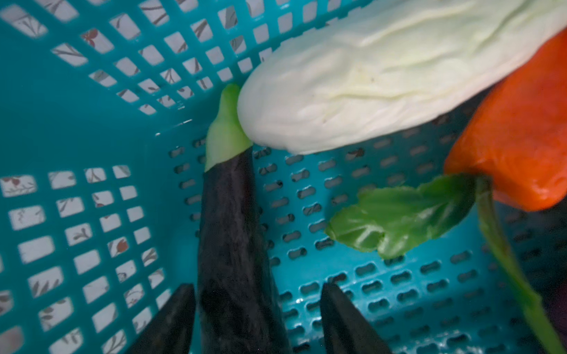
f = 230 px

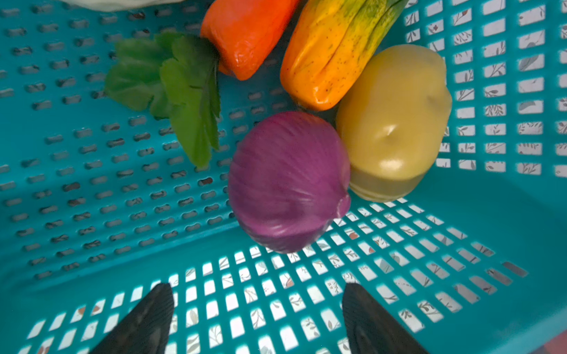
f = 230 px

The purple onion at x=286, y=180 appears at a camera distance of 108 millimeters.
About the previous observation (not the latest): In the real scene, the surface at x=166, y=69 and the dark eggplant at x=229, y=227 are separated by 66 millimeters, point to point.
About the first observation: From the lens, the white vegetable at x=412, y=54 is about 83 millimeters away.
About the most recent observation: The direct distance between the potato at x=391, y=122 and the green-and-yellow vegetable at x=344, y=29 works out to 53 millimeters.
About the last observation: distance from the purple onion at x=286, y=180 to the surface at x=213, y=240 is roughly 79 millimeters
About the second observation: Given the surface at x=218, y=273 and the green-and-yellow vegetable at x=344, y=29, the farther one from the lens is the surface at x=218, y=273.
